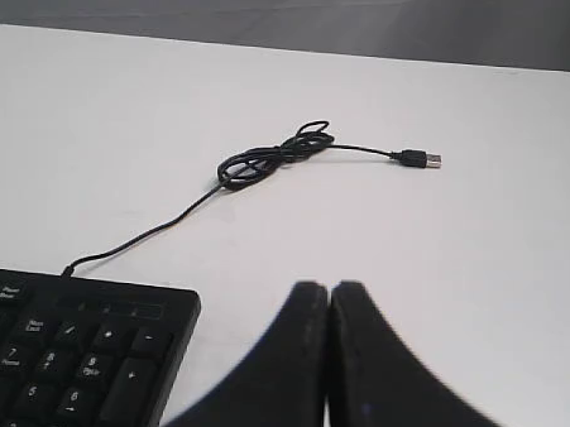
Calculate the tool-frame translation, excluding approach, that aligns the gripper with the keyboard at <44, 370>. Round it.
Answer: Left 5 inches, then down 4 inches.
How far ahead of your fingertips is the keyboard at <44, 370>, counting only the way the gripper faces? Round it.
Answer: 6 inches.
